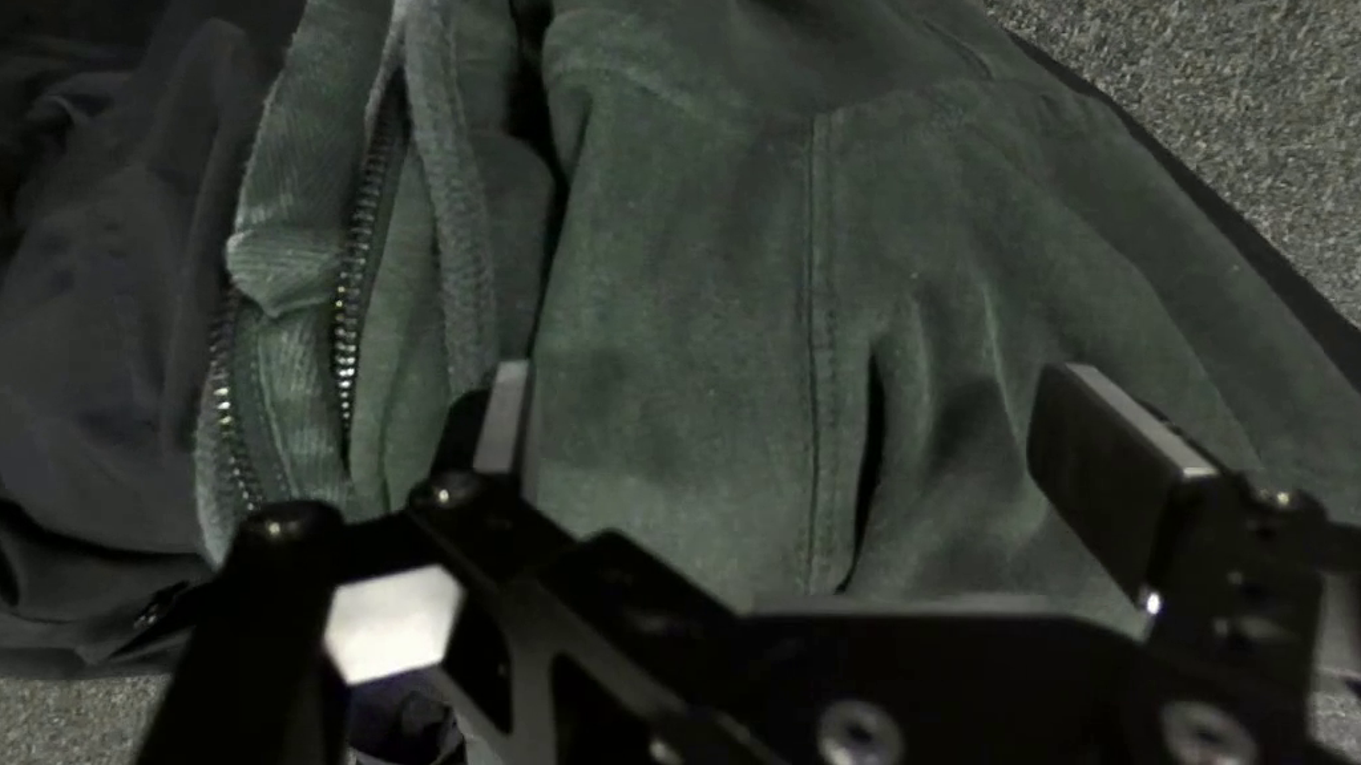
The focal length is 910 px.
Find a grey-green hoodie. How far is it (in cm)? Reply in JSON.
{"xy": [666, 156], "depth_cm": 16.9}
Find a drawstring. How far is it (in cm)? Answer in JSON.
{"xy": [441, 142], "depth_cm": 15.9}
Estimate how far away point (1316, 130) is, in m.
0.905
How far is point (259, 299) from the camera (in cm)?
15.9
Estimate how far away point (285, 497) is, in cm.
16.2
